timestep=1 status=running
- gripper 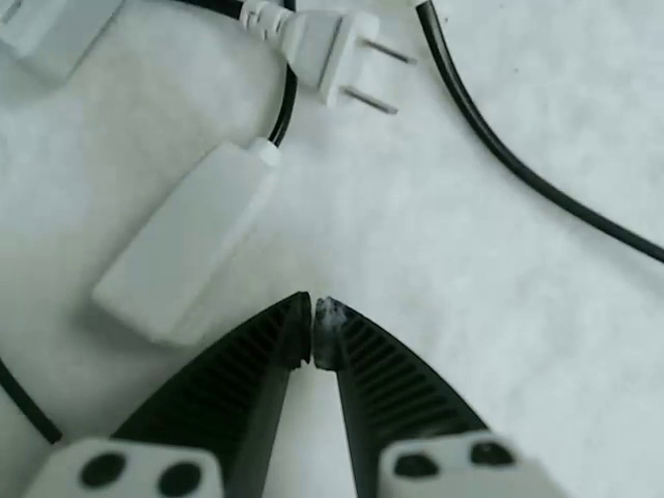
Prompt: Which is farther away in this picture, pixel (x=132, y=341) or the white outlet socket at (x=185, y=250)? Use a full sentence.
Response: Given pixel (x=132, y=341) and the white outlet socket at (x=185, y=250), the farther one from the lens is pixel (x=132, y=341).

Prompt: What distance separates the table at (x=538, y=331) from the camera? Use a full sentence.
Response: The estimated depth of the table at (x=538, y=331) from the camera is 13.7 centimetres.

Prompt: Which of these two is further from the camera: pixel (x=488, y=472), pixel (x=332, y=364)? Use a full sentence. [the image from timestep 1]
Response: In terms of distance to the camera, between pixel (x=488, y=472) and pixel (x=332, y=364) the larger belongs to pixel (x=332, y=364).

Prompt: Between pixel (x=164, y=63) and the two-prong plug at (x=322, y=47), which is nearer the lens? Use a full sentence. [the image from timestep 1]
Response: For the two-prong plug at (x=322, y=47) versus pixel (x=164, y=63), closer to the camera is the two-prong plug at (x=322, y=47).

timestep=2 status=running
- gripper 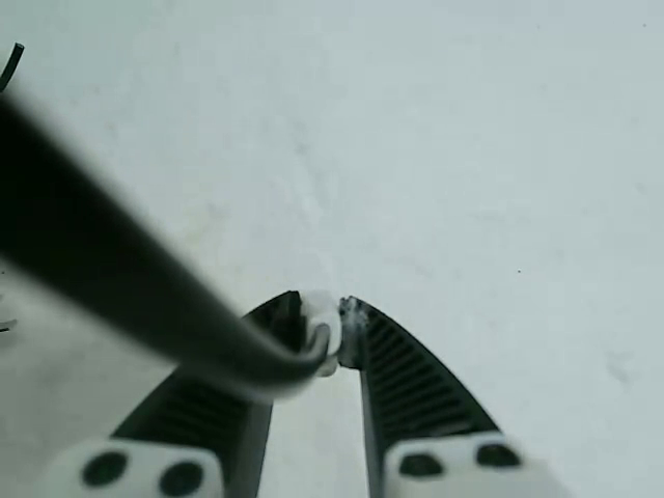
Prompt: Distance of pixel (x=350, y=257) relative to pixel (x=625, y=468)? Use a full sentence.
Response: The estimated distance from pixel (x=350, y=257) to pixel (x=625, y=468) is 15.4 centimetres.

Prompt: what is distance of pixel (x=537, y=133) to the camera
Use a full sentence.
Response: The depth at pixel (x=537, y=133) is 25.0 centimetres.

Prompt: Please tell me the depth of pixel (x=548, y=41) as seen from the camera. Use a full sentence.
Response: From the look of it, pixel (x=548, y=41) is 26.8 centimetres from the camera.

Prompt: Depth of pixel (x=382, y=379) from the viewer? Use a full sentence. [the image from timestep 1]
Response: The distance from the camera to pixel (x=382, y=379) comes out to 9.9 centimetres.

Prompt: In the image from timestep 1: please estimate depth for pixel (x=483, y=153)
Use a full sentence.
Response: Pixel (x=483, y=153) lies at roughly 14.1 centimetres from the camera.

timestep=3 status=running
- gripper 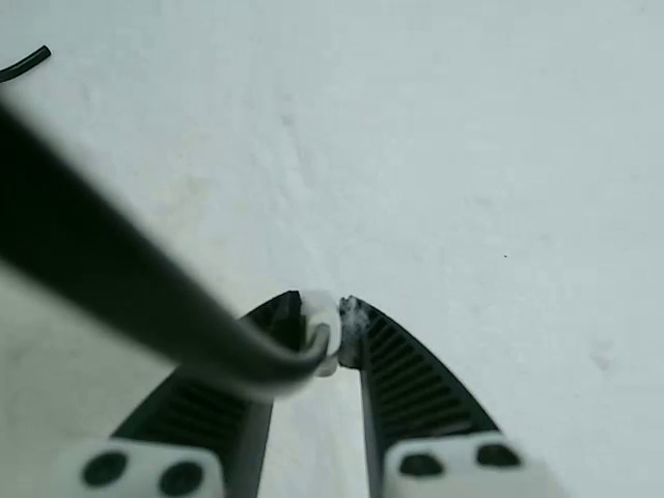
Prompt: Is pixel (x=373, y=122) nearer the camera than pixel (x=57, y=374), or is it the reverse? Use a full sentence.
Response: Of pixel (x=373, y=122) and pixel (x=57, y=374), the lower depth value goes to pixel (x=57, y=374).

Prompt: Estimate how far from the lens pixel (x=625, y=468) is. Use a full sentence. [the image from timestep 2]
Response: From the look of it, pixel (x=625, y=468) is 20.8 centimetres from the camera.

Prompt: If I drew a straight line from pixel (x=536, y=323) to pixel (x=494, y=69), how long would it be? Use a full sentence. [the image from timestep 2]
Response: The distance from pixel (x=536, y=323) to pixel (x=494, y=69) is 13.8 centimetres.

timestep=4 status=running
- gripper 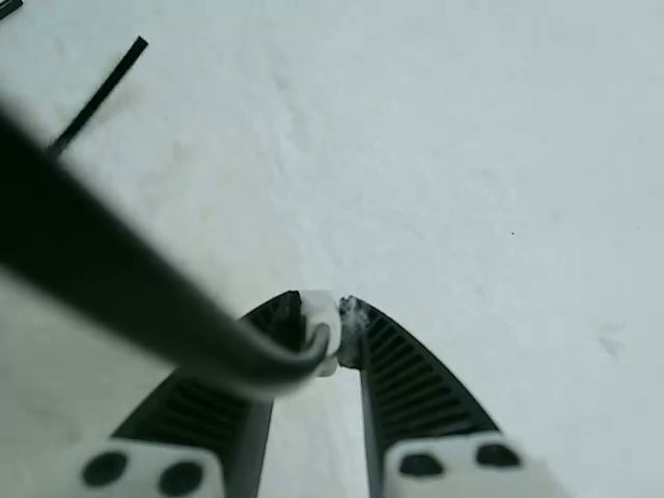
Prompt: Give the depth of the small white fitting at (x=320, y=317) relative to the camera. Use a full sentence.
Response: The range from the camera to the small white fitting at (x=320, y=317) is 12.5 centimetres.

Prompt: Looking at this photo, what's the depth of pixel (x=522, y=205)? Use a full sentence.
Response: Pixel (x=522, y=205) is at a depth of 21.6 centimetres.

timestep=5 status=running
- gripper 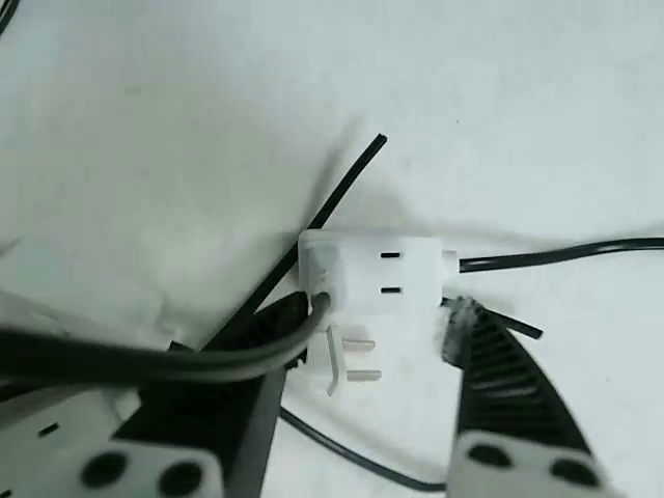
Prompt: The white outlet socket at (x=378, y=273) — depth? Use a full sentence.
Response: The white outlet socket at (x=378, y=273) lies at roughly 15.8 centimetres from the camera.

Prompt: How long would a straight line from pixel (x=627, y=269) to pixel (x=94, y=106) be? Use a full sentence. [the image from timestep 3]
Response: distance from pixel (x=627, y=269) to pixel (x=94, y=106) is roughly 26.4 centimetres

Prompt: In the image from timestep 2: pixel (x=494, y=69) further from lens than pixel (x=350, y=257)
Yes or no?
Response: Yes

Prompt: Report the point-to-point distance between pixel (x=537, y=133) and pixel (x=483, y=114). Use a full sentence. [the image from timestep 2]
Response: distance from pixel (x=537, y=133) to pixel (x=483, y=114) is roughly 3.0 centimetres

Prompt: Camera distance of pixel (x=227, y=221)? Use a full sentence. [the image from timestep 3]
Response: The depth at pixel (x=227, y=221) is 21.1 centimetres.

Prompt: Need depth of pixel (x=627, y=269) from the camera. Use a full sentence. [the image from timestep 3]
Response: Along the camera's viewing axis, pixel (x=627, y=269) is 23.2 centimetres out.

